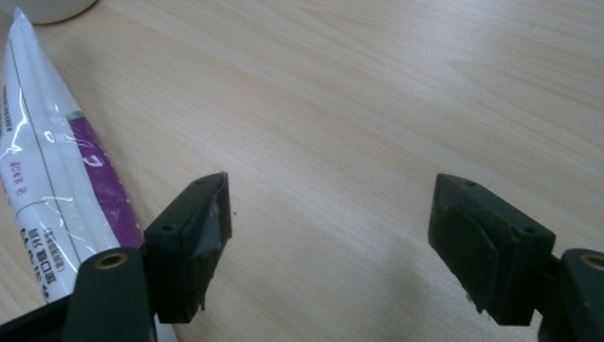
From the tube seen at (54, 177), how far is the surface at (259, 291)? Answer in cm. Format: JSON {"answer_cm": 9.3}
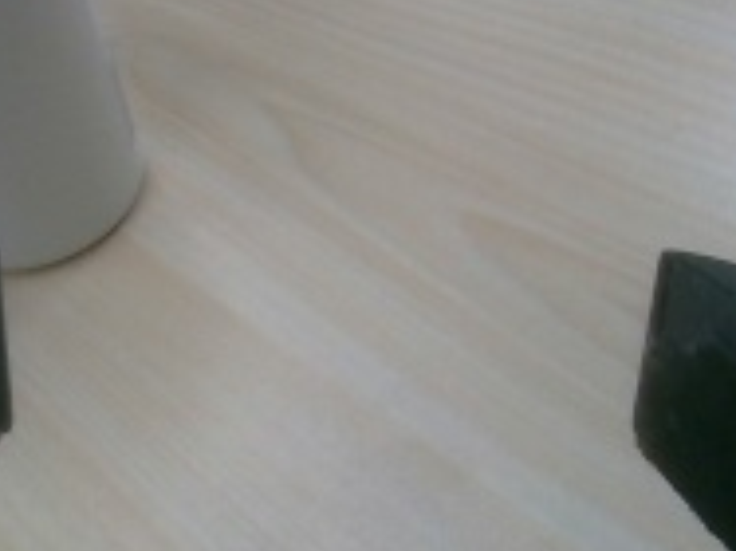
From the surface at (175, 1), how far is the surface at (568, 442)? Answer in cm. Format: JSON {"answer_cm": 23.7}
